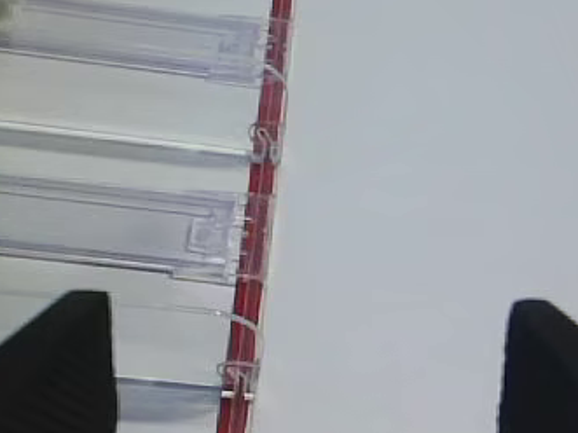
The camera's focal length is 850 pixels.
Question: How far away from the viewer does pixel column 477, row 231 sit in inches? Answer in JSON.
Answer: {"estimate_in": 14.0}

Question: the depth at pixel column 486, row 203 in inches? Answer in JSON.
Answer: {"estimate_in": 14.3}

Question: What's the range from the camera to pixel column 358, row 67 in inches? Answer in JSON.
Answer: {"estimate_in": 15.9}

Question: Work out which of pixel column 393, row 292 and pixel column 343, row 35 is closer to the camera. Answer in JSON.
Answer: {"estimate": "pixel column 393, row 292"}

Question: At what distance from the camera does pixel column 472, row 170 appear in inches? Answer in JSON.
Answer: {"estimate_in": 14.7}

Question: i need the depth for pixel column 467, row 61
Answer in inches. Answer in JSON.
Answer: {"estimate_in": 16.3}

